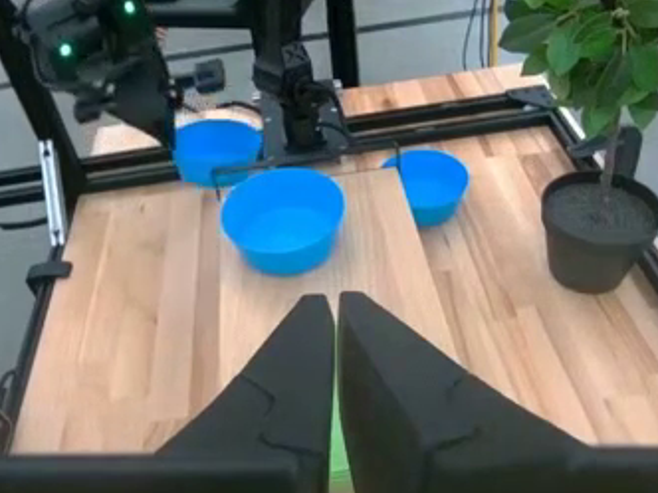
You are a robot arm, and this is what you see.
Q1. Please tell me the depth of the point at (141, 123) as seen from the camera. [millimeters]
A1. 709 mm

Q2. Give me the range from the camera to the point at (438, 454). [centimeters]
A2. 6.2 cm

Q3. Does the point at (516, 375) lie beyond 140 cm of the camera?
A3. no

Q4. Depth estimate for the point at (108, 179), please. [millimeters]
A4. 970 mm

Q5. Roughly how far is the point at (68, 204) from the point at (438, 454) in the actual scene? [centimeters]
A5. 95.5 cm

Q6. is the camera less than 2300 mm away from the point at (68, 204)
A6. yes

